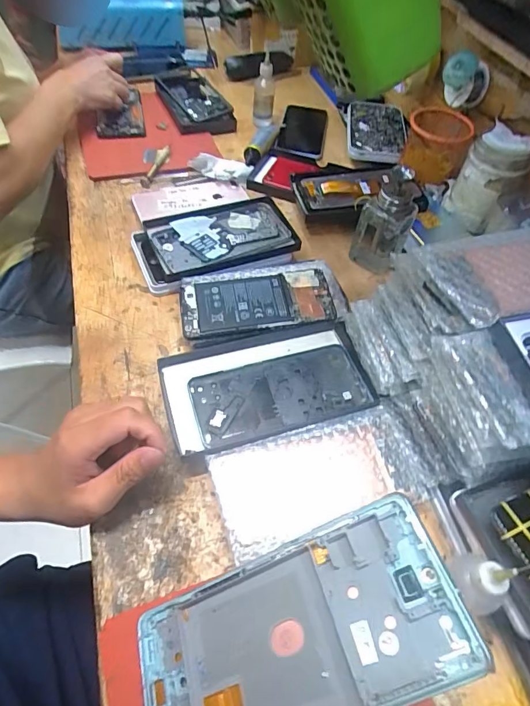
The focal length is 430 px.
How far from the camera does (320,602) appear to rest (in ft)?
0.658

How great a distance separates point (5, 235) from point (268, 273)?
42.8 cm

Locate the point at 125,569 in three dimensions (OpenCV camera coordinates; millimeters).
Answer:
(-107, 166, 328)

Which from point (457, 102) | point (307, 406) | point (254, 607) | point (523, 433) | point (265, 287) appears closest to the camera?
point (254, 607)

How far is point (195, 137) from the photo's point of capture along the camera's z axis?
2.145 ft

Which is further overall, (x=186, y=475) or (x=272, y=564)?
(x=186, y=475)

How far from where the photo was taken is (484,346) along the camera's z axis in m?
0.296

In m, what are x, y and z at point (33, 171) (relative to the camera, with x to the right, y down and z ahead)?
(-0.295, -0.230, 0.544)

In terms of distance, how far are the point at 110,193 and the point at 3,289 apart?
0.753 ft

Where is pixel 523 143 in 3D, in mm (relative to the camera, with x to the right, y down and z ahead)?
(292, -237, 483)

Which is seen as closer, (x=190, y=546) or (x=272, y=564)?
(x=272, y=564)

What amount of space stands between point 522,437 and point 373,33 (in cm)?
26.2

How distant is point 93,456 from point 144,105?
61.9cm

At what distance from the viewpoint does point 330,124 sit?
2.349 feet

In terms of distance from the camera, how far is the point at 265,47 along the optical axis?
82.5 centimetres

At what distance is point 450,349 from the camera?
0.325 meters

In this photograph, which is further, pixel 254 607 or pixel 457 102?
pixel 457 102

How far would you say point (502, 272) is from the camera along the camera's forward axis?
334mm

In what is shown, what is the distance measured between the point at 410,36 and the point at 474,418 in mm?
268

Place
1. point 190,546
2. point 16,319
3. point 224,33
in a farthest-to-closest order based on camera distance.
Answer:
point 224,33 → point 16,319 → point 190,546

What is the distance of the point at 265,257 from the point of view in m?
0.514

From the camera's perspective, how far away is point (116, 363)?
1.414 feet

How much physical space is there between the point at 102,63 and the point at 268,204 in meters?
0.338
